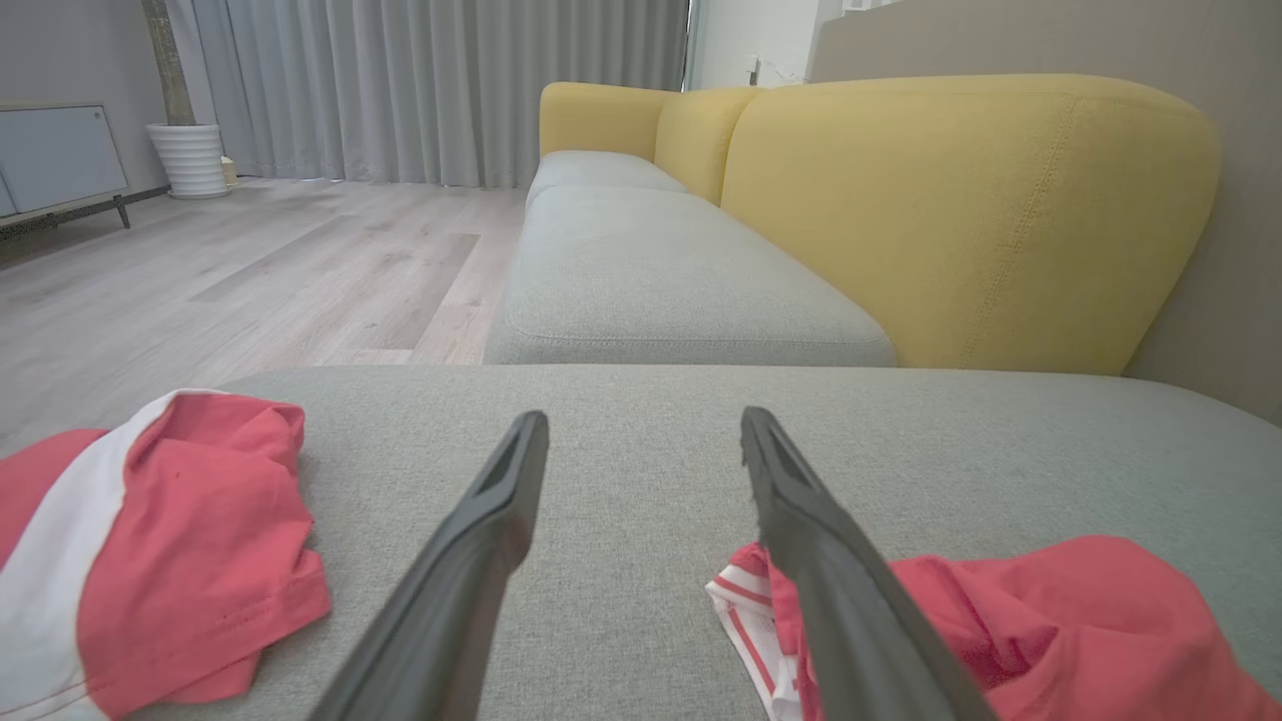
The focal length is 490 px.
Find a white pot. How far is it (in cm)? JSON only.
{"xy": [188, 143], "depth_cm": 244.1}
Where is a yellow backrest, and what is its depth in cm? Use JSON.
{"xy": [990, 201], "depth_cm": 59.2}
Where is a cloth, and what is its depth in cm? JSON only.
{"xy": [162, 577], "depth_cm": 17.9}
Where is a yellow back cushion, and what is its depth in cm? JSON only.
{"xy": [701, 113], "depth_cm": 177.1}
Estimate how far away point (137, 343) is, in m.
1.151
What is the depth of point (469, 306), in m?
1.522
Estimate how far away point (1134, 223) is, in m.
0.557
